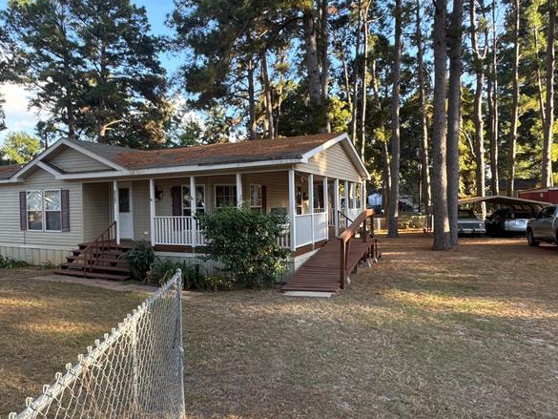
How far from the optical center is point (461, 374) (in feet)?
14.5

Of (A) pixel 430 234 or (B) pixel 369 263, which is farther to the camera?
(A) pixel 430 234

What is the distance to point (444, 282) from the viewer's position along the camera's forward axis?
943cm

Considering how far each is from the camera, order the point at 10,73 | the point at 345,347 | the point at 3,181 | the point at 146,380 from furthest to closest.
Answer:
the point at 10,73 > the point at 3,181 > the point at 345,347 > the point at 146,380

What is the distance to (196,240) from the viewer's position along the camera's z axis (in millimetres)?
10616

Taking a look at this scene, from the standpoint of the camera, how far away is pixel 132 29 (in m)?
27.3

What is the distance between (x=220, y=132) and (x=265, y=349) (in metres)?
27.2

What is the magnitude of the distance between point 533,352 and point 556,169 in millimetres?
35785

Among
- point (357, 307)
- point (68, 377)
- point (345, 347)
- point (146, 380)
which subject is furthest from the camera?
point (357, 307)

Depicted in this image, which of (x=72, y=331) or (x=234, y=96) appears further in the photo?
(x=234, y=96)

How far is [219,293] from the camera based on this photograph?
28.4ft

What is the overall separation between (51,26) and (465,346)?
30777mm

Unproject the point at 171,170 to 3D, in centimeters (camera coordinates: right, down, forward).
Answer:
(-295, -106, 1061)

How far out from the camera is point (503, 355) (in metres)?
5.02

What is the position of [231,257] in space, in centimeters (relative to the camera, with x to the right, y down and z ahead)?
(-110, 106, 889)

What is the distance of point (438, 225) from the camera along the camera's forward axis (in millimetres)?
15253

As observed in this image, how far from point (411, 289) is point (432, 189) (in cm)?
796

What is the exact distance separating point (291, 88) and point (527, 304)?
24.1 meters

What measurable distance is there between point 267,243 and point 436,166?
9.21 meters

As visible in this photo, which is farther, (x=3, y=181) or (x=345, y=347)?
(x=3, y=181)

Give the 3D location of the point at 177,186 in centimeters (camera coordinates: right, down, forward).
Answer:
(-332, -74, 1275)

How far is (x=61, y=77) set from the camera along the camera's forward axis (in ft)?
85.4

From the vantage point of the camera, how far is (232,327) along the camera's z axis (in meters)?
6.04
